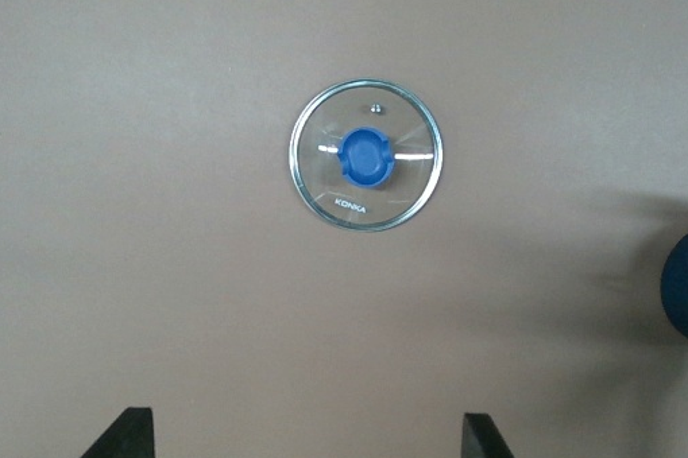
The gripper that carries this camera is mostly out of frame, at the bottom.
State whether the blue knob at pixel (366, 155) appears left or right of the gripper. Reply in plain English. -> I'm going with right.
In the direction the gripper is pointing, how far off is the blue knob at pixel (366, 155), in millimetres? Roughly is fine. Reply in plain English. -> 393 millimeters more.
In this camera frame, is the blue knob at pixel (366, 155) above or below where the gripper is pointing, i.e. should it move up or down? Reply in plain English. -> Go up to aim at the blue knob at pixel (366, 155).
